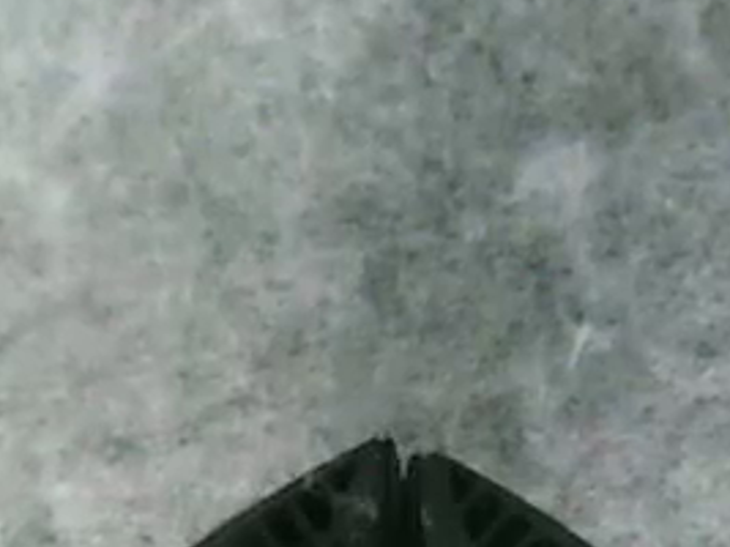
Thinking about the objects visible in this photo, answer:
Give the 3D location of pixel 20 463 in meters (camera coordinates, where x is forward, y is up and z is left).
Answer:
(0.141, -0.021, 0.038)

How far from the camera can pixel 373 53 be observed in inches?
5.00

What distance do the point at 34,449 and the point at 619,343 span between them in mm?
65

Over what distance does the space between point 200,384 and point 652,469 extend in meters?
0.051

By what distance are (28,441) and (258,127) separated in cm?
4.4

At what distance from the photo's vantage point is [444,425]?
0.137 meters

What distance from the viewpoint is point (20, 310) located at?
0.136 metres

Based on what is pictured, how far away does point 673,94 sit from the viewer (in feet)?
0.415

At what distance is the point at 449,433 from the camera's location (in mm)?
137

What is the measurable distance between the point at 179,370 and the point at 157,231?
1.6cm

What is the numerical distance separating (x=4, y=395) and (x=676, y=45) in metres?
0.081

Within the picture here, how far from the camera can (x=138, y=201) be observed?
132 mm

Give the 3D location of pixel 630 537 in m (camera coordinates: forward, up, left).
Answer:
(0.139, -0.030, -0.030)

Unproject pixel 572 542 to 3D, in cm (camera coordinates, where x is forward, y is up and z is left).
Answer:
(11.2, -2.5, -1.9)

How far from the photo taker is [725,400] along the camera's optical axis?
0.440 feet

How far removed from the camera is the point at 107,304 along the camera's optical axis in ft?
0.444

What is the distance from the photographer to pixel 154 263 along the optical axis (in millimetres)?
134
